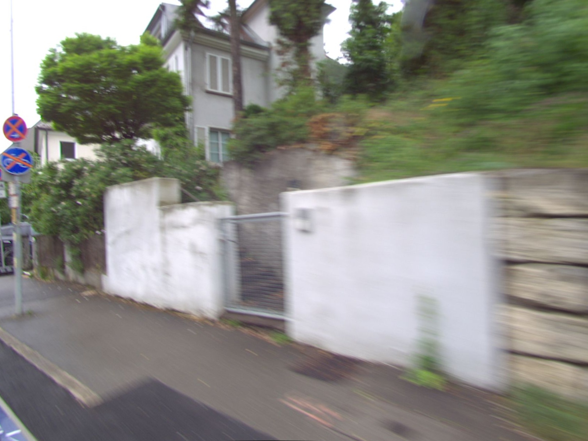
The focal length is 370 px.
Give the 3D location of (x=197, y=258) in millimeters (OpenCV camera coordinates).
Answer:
(-1326, 510, 4922)

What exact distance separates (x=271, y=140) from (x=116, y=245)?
11.0 feet

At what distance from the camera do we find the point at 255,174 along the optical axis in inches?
263

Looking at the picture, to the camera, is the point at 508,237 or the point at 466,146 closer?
the point at 508,237

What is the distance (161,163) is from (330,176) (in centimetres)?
436

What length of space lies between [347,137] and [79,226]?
5.60 m

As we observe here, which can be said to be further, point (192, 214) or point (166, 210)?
point (166, 210)

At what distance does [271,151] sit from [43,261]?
22.1ft

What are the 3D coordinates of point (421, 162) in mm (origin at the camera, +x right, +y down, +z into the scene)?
(1302, -584, 3848)

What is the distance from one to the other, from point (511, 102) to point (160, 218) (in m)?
4.69

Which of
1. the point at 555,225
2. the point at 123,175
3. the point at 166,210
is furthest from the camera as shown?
the point at 123,175

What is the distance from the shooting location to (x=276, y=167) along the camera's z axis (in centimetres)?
639

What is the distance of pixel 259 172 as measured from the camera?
6611 mm

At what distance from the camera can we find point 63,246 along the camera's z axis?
798cm

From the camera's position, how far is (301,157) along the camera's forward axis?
238 inches

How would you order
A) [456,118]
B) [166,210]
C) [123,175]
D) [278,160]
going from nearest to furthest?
[456,118] < [166,210] < [278,160] < [123,175]

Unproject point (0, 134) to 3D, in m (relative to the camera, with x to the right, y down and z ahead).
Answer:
(-4.52, -1.29, 5.38)

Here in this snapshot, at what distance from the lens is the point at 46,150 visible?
84.5ft

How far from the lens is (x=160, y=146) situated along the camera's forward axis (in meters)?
14.0

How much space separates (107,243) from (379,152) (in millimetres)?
5061

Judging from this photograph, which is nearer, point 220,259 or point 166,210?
point 220,259

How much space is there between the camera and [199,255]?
488cm

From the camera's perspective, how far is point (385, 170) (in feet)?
13.0
